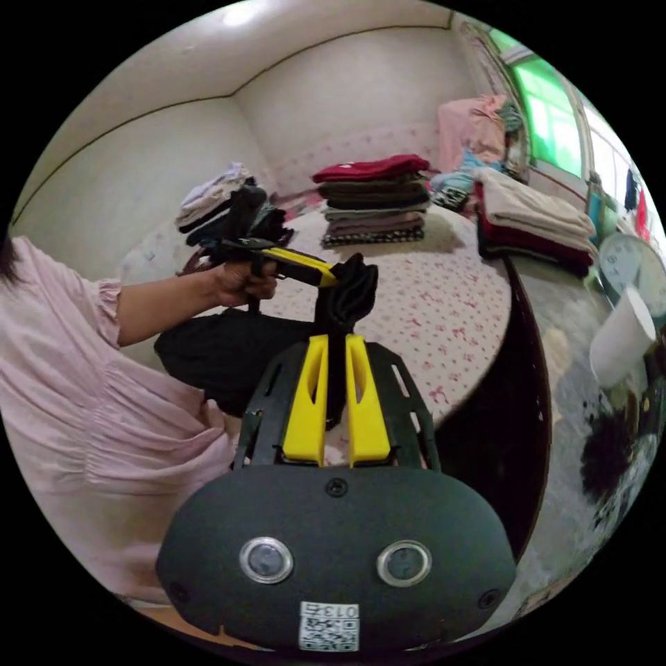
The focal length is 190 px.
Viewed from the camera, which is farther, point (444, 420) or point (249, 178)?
point (249, 178)

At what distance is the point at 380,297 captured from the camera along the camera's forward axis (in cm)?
54.3

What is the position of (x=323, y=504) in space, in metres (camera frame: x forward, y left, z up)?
(0.041, 0.003, -0.044)

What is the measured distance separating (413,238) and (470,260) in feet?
0.80

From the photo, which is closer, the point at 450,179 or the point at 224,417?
the point at 224,417

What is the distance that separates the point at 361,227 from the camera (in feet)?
2.39

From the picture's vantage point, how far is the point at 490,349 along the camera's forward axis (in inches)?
13.79

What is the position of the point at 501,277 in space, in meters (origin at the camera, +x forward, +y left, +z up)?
(0.450, -0.513, 0.189)

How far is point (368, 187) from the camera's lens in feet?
1.88

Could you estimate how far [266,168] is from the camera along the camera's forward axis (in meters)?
2.75

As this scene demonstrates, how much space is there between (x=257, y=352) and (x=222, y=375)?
5.38 inches

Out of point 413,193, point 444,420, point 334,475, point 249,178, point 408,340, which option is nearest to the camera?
point 334,475

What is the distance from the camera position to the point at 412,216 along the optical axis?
62.7cm

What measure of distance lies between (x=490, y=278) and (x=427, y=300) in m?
0.24

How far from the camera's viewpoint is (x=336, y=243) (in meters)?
0.81

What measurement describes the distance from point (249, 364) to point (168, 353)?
562 mm

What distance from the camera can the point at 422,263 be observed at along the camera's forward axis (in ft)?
1.93

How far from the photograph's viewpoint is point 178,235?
1.94m

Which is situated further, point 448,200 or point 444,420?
point 448,200

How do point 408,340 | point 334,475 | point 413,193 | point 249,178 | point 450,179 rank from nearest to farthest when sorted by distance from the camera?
point 334,475, point 408,340, point 413,193, point 249,178, point 450,179

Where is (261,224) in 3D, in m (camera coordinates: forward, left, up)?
(0.861, 0.372, 0.588)

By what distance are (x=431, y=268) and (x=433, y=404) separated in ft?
1.44

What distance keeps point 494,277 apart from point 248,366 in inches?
31.09
